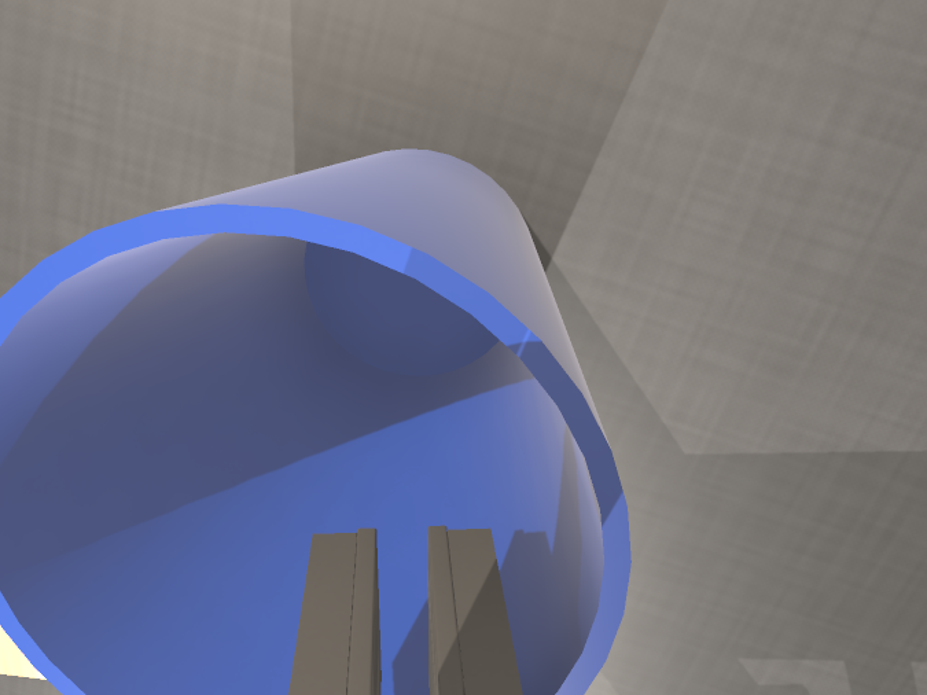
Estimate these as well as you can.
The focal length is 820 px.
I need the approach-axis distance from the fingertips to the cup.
about 6.9 cm
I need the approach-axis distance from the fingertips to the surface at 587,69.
about 9.8 cm
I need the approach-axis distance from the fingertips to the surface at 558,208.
about 9.9 cm
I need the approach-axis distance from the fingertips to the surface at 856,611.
about 8.5 cm
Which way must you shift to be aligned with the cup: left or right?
left
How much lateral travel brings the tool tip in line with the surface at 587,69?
right by 4.2 cm
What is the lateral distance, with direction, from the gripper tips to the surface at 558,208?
right by 3.8 cm
